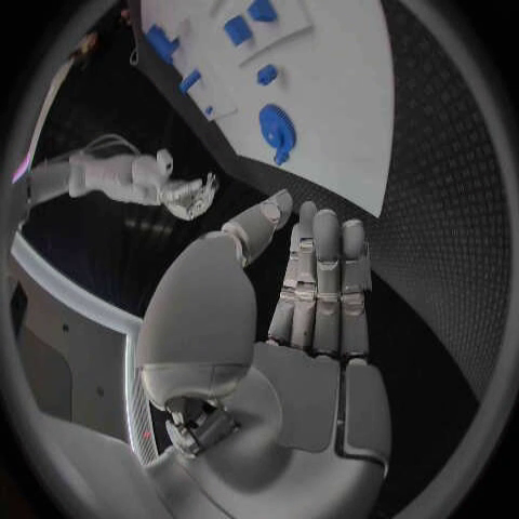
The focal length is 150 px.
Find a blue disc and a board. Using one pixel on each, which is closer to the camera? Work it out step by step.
Blue disc: at (277, 129), depth: about 15.8 cm
Board: at (346, 120), depth: about 9.6 cm
Depths: 9.6 < 15.8
Answer: board
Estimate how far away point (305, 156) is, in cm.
18.1
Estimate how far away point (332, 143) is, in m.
0.13
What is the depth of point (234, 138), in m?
0.32
